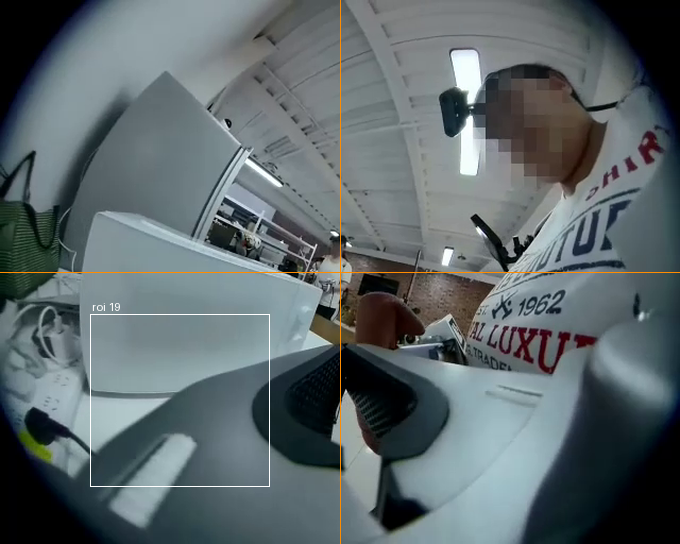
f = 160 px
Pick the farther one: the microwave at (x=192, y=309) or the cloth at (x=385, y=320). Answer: the microwave
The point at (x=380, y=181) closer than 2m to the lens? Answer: no
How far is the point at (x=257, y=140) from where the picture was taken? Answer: 2.27m
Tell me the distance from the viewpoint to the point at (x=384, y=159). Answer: 2.05m
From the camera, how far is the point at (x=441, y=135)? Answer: 1.31m
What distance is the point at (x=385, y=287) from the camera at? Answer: 4.55m
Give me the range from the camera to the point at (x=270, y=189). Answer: 3.74m
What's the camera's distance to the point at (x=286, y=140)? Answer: 2.18m
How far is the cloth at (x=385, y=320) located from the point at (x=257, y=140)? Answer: 3.55m
